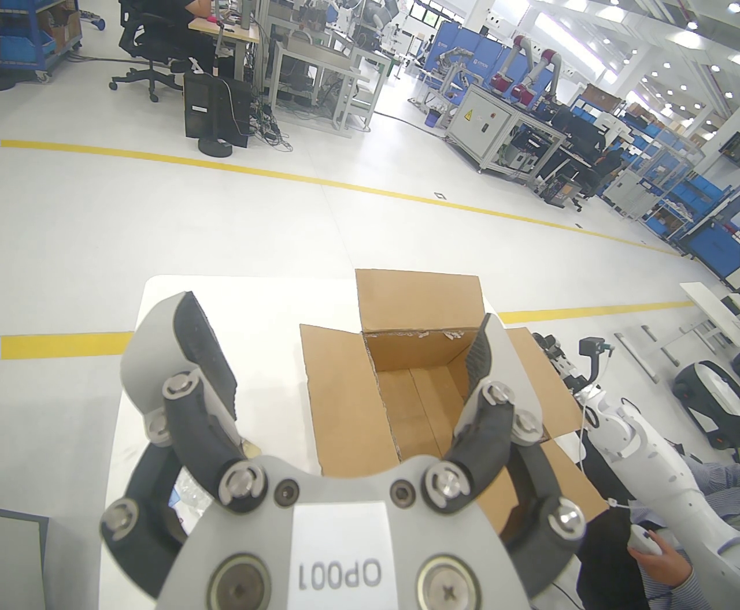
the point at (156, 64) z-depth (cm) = 270
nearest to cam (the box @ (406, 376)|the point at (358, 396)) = point at (358, 396)
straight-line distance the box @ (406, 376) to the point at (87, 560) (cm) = 102
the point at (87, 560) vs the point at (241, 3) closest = point at (87, 560)
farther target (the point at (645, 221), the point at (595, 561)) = point at (645, 221)
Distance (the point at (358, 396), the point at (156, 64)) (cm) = 409
